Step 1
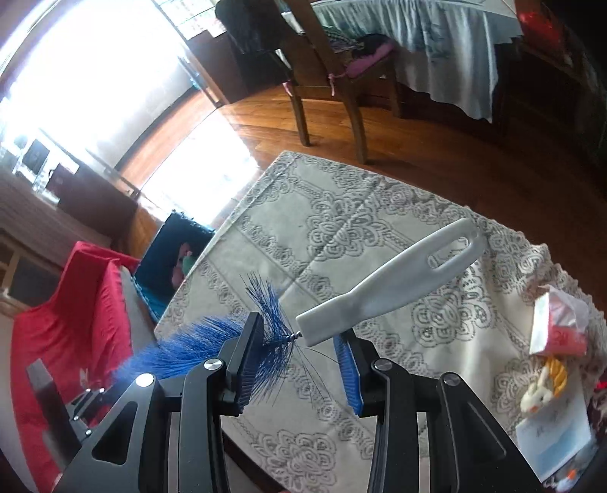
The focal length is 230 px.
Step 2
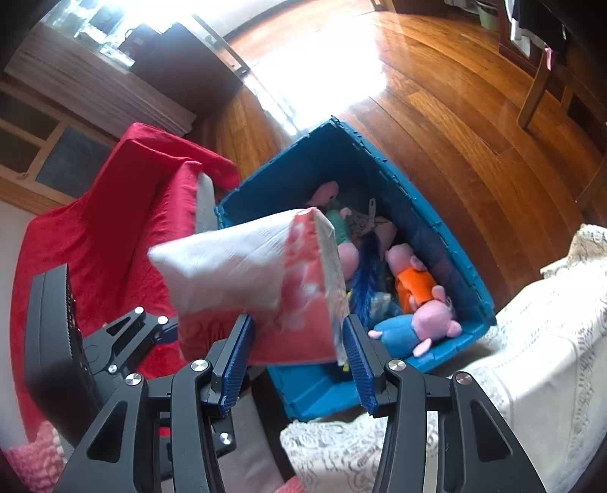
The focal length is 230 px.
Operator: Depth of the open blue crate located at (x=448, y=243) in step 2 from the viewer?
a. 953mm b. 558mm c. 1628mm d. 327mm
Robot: d.
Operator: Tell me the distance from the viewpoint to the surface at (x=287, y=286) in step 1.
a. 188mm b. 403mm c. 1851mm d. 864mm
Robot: b.
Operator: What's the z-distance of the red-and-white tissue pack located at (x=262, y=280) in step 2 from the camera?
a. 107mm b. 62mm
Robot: a.
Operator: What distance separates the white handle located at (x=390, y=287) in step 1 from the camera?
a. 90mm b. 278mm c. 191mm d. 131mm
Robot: a.
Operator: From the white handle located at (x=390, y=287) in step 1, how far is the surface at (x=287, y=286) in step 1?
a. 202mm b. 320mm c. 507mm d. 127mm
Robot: b.
